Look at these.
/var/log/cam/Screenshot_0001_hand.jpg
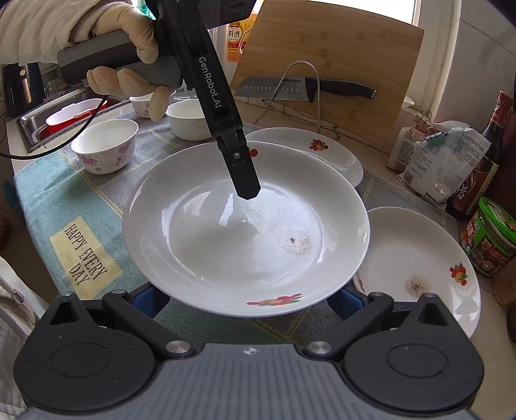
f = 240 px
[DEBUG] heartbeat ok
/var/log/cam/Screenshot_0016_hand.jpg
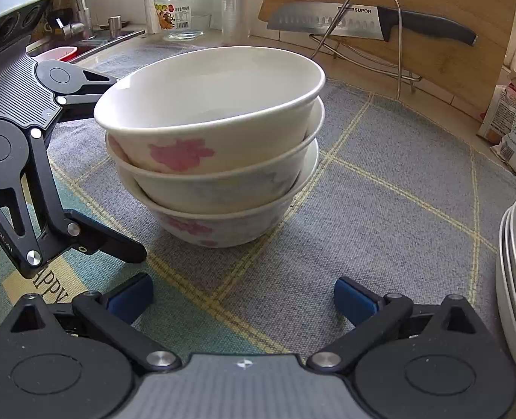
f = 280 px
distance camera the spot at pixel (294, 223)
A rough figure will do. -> 18 cm
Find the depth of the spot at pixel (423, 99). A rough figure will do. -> 35 cm
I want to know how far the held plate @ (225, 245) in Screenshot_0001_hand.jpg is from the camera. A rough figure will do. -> 16 cm
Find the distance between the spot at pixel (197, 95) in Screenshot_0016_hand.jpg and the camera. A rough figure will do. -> 16 cm
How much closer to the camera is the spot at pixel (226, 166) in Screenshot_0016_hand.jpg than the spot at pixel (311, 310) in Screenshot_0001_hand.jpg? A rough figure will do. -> 10 cm
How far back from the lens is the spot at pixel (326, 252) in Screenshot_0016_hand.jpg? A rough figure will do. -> 17 cm
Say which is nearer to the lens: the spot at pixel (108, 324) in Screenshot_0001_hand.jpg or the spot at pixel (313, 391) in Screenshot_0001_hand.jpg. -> the spot at pixel (313, 391) in Screenshot_0001_hand.jpg
